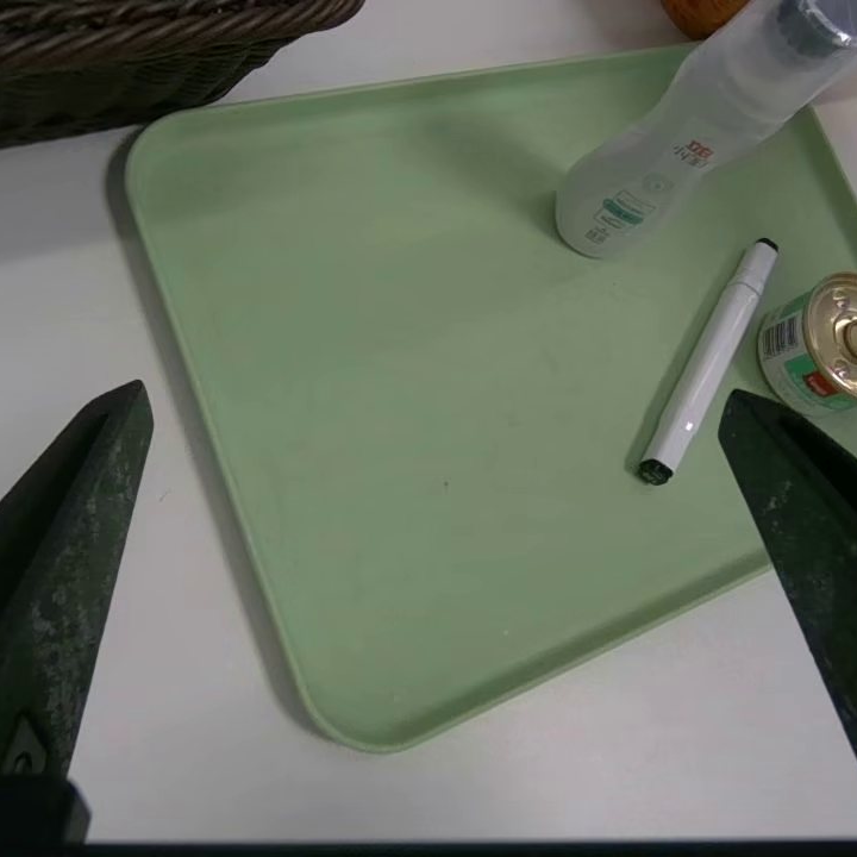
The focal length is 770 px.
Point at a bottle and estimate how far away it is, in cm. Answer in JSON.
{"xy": [789, 43], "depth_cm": 24.4}
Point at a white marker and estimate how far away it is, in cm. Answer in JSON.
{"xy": [721, 337], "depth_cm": 36.7}
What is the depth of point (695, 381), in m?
0.356
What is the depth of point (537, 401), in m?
0.345
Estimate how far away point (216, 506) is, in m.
0.294
